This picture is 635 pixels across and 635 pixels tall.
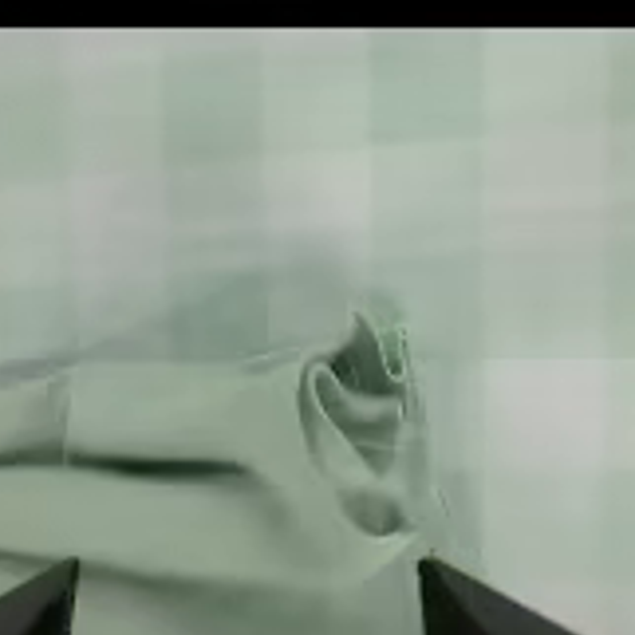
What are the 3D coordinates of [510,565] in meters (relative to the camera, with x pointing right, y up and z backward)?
(0.070, -0.090, -0.328)

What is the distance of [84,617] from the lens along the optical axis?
345mm

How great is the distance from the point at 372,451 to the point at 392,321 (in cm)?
4.8

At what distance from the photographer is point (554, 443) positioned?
0.33m

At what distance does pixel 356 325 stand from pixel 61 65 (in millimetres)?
159

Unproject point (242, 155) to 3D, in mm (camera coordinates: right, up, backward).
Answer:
(-29, 61, -350)

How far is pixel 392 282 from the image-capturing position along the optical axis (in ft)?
1.11

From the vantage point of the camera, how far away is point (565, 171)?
326 millimetres

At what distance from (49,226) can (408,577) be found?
0.652ft

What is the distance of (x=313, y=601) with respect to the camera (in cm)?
33.5

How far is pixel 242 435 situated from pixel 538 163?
0.14m

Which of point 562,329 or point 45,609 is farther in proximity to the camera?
point 562,329

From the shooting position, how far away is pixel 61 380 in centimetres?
35.3

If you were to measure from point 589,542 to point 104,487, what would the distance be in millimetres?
180

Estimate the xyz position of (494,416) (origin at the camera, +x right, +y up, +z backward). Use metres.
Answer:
(0.064, -0.036, -0.330)

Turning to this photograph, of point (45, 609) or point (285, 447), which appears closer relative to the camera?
point (45, 609)

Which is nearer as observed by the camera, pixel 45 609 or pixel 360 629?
pixel 45 609

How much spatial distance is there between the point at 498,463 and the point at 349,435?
0.06 meters

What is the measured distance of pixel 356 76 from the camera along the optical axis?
1.120 ft

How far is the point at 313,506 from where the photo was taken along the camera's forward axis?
12.84 inches

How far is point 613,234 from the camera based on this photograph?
1.061 ft
